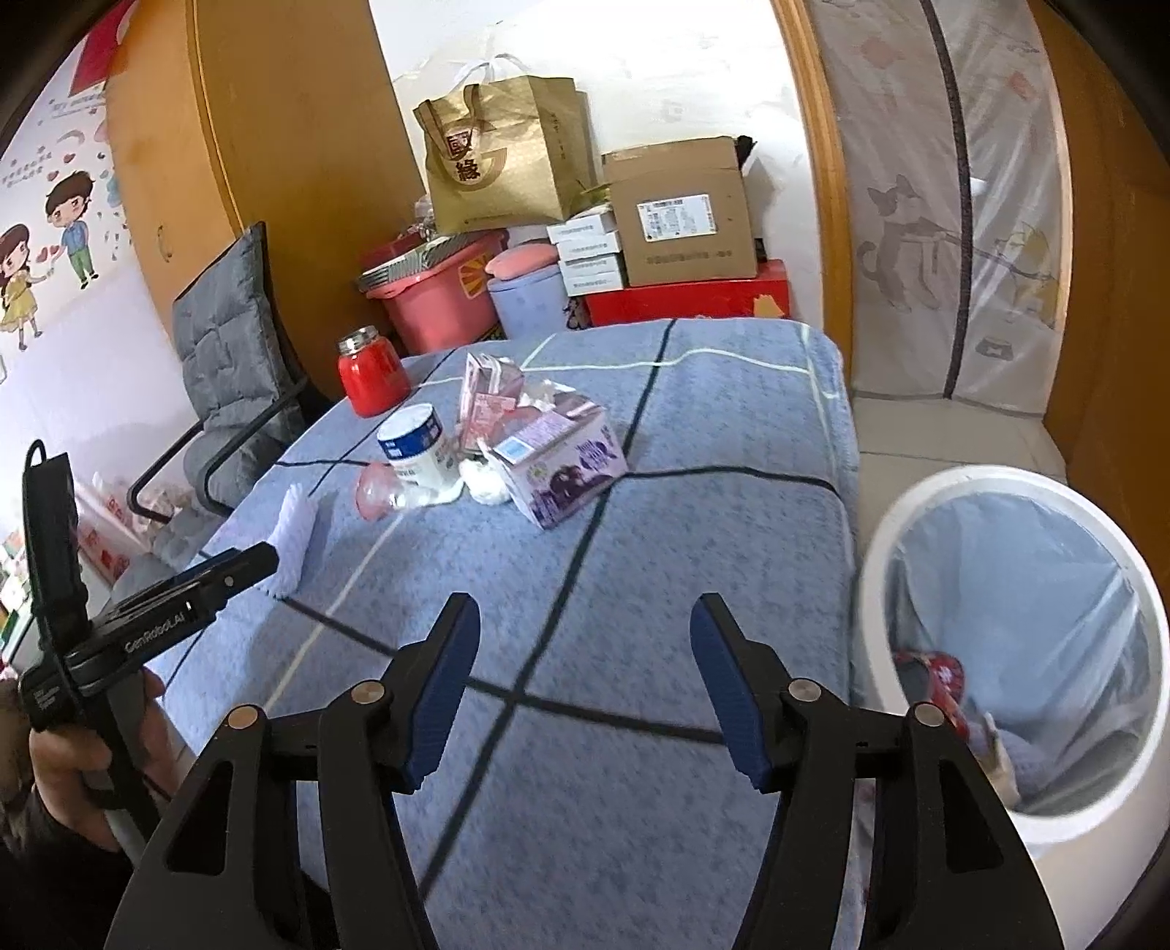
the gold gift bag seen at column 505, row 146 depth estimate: 618 mm
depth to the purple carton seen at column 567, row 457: 265 mm
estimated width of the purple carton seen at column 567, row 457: 73 mm
